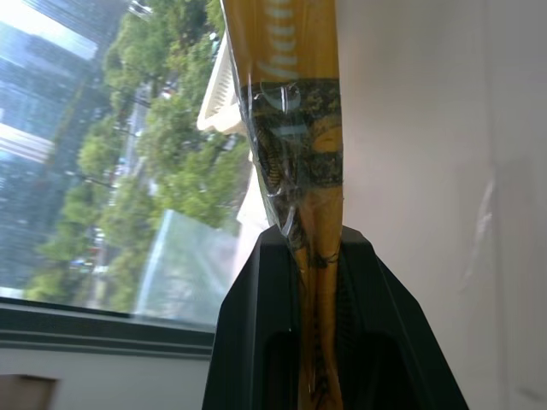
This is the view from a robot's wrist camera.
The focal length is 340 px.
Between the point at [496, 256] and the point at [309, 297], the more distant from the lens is the point at [496, 256].
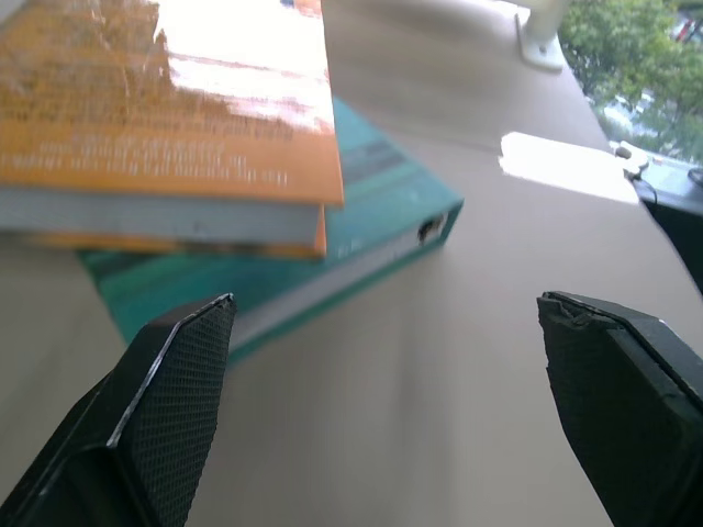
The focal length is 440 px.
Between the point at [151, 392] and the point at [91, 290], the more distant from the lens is the point at [91, 290].
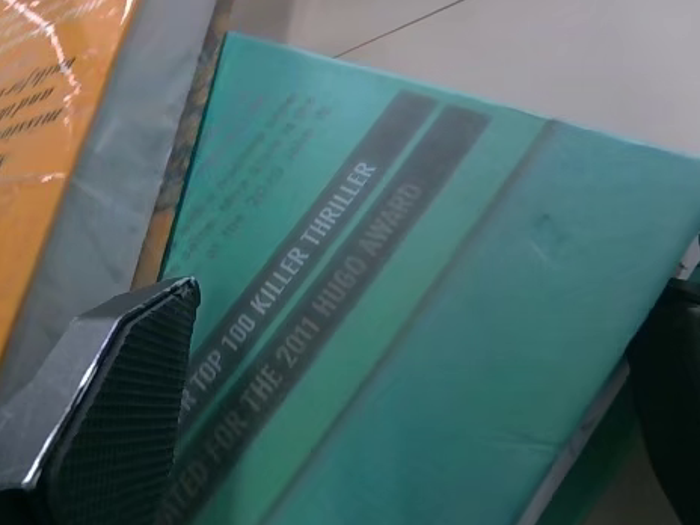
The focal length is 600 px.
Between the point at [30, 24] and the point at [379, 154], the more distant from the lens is the point at [30, 24].
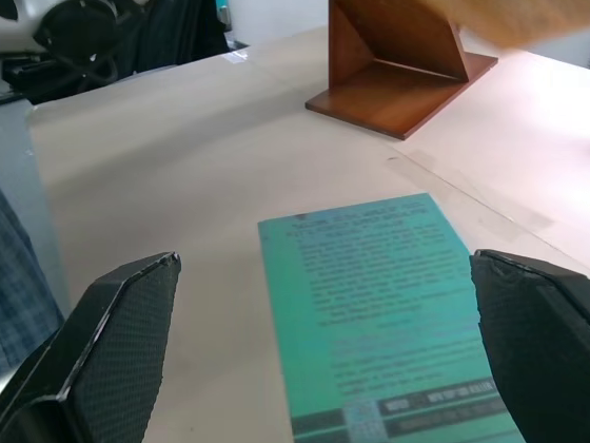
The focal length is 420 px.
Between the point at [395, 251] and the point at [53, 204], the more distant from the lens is the point at [53, 204].
